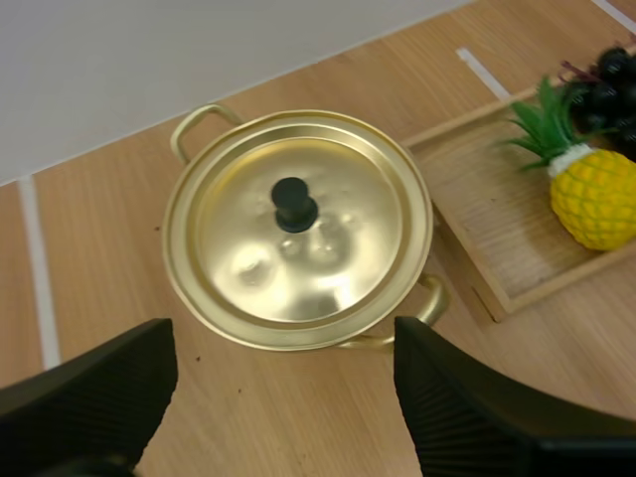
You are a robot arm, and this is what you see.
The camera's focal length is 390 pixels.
the lid width across (m): 0.168
